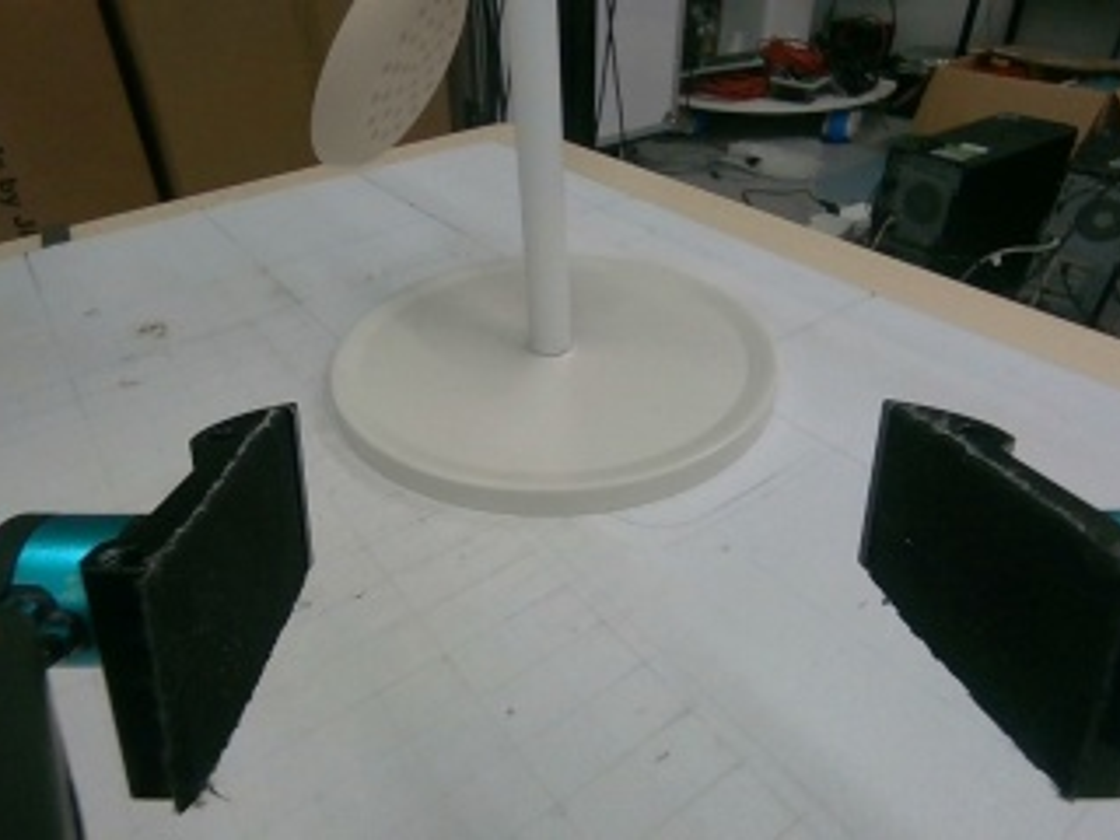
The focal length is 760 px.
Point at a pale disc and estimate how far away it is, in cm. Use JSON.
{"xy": [505, 428], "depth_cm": 31.3}
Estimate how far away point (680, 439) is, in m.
0.301
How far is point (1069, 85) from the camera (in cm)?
235.4
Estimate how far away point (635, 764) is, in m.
0.205
